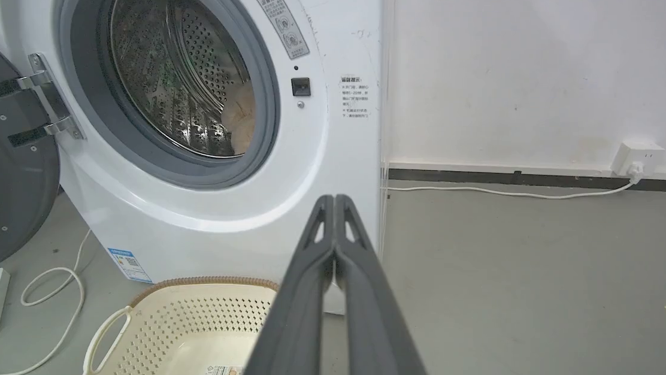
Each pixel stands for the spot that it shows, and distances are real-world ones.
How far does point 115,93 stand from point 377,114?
0.46m

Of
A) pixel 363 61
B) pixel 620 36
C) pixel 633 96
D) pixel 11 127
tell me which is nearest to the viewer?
pixel 363 61

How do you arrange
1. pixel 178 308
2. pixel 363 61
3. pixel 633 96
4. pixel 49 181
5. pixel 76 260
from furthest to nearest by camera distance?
pixel 76 260
pixel 633 96
pixel 178 308
pixel 49 181
pixel 363 61

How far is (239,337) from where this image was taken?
23.16 inches

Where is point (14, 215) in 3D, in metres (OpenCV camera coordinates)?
(-0.525, 0.047, 0.449)

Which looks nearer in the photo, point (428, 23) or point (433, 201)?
point (428, 23)

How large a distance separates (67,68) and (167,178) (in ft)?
0.69

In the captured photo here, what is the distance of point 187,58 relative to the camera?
0.62 meters

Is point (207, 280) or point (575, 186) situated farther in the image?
point (575, 186)

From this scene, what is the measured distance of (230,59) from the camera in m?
0.66

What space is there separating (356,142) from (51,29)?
453 mm

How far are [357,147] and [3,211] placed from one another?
0.57 m

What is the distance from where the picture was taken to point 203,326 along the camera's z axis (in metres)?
0.59

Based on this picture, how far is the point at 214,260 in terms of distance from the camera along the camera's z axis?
56.8cm

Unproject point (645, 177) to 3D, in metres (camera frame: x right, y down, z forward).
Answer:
(0.884, -0.029, 0.807)

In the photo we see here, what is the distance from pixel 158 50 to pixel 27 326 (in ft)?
2.36

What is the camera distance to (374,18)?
0.28m

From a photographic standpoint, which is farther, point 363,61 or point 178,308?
point 178,308

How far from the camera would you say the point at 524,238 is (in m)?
0.75

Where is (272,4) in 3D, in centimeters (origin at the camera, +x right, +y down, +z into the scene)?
(-6.5, -19.6, 30.8)

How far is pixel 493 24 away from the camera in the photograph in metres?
0.70

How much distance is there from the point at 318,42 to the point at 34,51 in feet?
1.46

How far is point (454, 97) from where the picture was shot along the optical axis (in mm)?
814
